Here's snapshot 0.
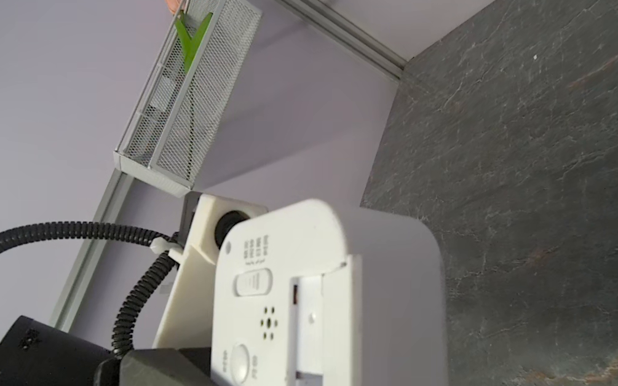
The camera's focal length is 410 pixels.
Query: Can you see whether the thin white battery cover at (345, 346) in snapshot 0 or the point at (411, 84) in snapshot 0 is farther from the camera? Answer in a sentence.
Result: I think the point at (411, 84) in snapshot 0.
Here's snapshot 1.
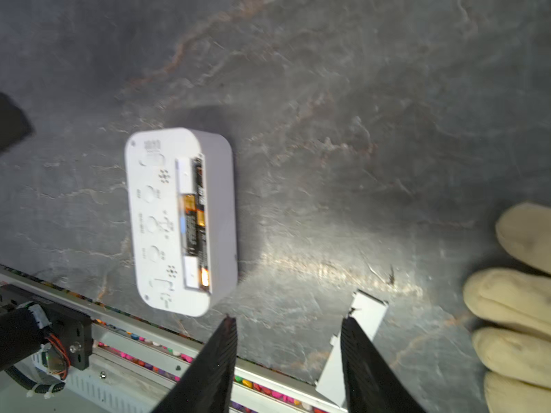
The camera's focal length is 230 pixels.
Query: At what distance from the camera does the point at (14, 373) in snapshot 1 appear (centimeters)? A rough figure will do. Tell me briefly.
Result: About 33 centimeters.
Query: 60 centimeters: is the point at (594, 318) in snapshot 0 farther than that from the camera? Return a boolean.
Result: false
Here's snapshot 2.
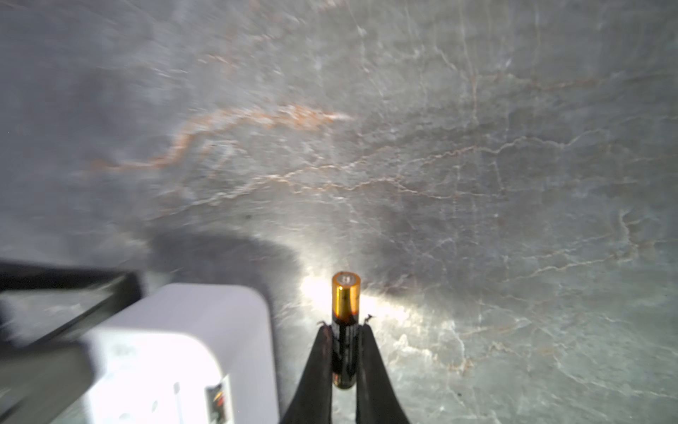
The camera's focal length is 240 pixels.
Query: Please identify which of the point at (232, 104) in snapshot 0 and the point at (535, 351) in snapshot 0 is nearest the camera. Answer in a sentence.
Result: Pretty sure it's the point at (535, 351) in snapshot 0.
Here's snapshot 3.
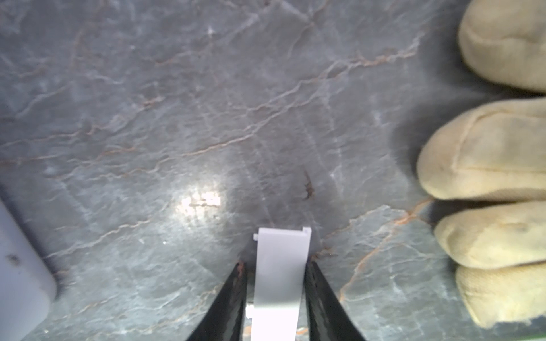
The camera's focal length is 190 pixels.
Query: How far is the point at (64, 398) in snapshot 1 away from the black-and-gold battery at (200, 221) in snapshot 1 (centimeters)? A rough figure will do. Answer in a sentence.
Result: I'd say 40 centimeters.
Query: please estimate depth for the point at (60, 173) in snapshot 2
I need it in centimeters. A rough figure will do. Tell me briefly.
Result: 16 centimeters or so.
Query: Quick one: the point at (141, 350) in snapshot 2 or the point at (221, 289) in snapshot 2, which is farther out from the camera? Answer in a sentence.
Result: My answer is the point at (221, 289) in snapshot 2.
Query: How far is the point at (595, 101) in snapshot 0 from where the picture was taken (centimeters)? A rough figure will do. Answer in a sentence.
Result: The point at (595, 101) in snapshot 0 sits about 37 centimeters away.
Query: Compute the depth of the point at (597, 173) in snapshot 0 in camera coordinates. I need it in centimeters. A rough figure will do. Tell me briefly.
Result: Approximately 34 centimeters.
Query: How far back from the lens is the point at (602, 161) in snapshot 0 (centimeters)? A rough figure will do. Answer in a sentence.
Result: Its depth is about 34 centimeters.
